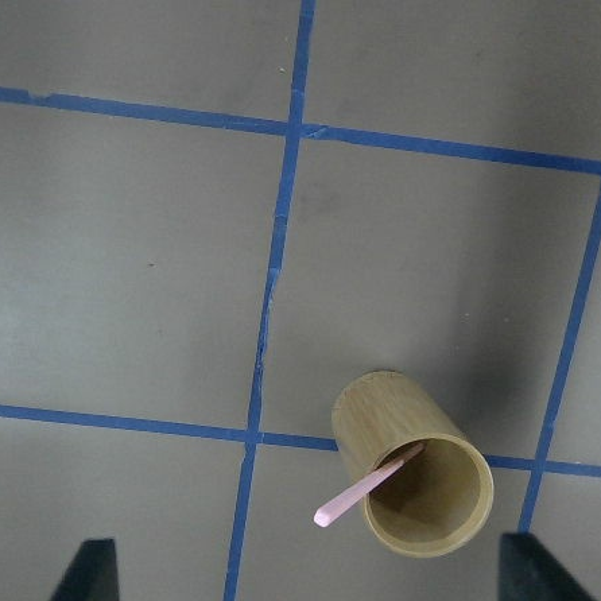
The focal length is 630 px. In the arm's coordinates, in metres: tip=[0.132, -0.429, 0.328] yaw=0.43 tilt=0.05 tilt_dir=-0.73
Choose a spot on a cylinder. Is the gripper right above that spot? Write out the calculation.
Cylinder: at (430, 508)
Going straight down, the gripper lands at: (265, 332)
Offset right in the image: about 0.107 m
Offset up in the image: about -0.110 m
Image right, in the arm's axes = (cos(yaw), sin(yaw)) = (cos(0.43), sin(0.43)) = (0.909, 0.417)
Image up, in the arm's axes = (-sin(yaw), cos(yaw)) = (-0.417, 0.909)
Move = offset right * image right + offset up * image up = 0.107 * (0.909, 0.417) + (-0.110) * (-0.417, 0.909) = (0.143, -0.055) m
New position = tip + move = (0.132, -0.429) + (0.143, -0.055) = (0.275, -0.484) m
Length of the move = sqrt(0.143^2 + (-0.055)^2) = 0.153 m
Lined up (within 0.02 m)? 0.153 >= 0.02, so no
